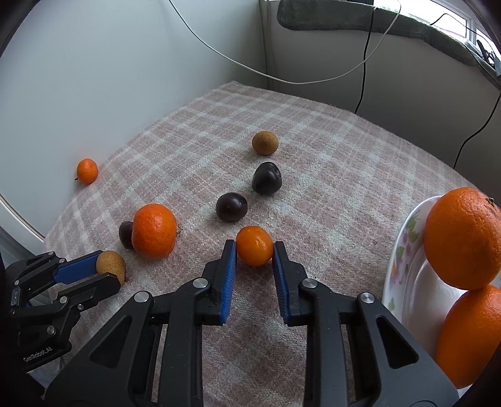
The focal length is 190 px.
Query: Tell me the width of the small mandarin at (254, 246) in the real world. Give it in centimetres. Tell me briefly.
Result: 2.3 centimetres or so.
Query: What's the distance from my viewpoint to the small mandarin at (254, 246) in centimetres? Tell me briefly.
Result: 11.0 centimetres from the camera.
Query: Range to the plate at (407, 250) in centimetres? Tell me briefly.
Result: Roughly 9.0 centimetres.
